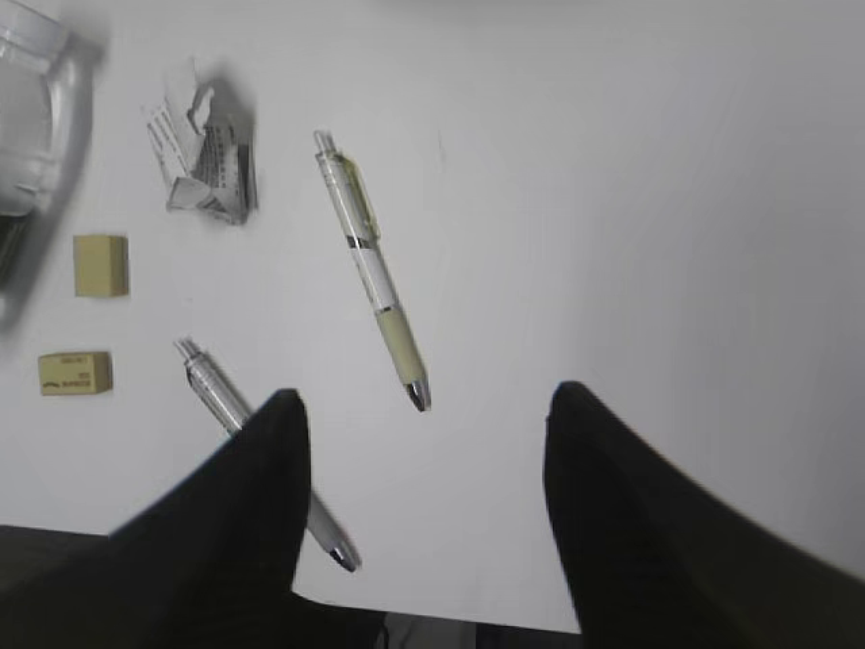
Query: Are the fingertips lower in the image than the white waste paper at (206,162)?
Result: yes
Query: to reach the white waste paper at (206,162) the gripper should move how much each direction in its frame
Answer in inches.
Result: left: 4.1 / up: 0.0 / forward: 8.8
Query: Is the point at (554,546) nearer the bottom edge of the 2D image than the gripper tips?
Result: yes
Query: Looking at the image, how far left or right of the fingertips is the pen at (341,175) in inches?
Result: left: 1.5
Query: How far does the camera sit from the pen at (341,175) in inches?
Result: 12.5
